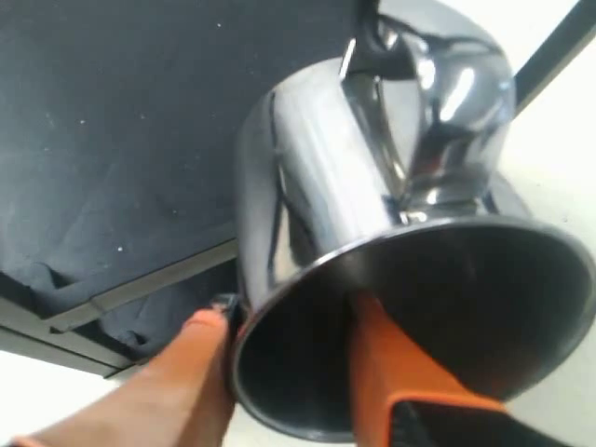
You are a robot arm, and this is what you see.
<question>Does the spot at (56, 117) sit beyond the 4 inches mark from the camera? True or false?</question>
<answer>True.</answer>
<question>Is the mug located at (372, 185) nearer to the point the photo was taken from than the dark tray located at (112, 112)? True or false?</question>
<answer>True.</answer>
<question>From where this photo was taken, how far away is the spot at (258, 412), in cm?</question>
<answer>Approx. 11.6 centimeters.</answer>
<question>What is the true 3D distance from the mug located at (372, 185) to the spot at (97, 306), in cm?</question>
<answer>Approx. 12.2 centimeters.</answer>
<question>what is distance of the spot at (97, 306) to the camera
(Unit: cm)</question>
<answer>Approx. 16.3 centimeters.</answer>
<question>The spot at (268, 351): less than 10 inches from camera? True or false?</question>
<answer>True.</answer>
